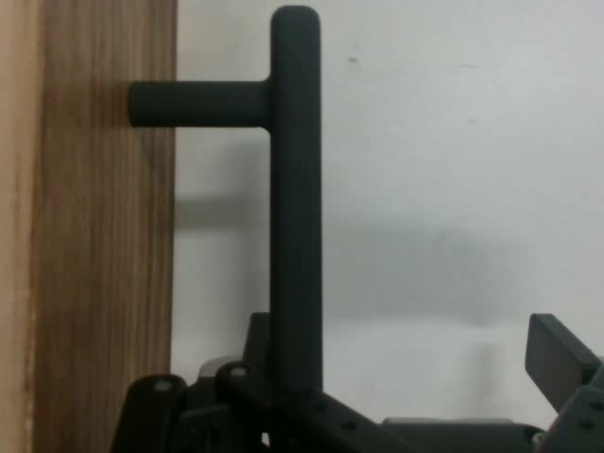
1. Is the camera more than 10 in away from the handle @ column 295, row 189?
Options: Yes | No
No
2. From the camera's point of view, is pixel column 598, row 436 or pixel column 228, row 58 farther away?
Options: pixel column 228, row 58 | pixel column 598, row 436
pixel column 228, row 58
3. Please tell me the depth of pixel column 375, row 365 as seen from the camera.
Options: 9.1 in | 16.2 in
9.1 in
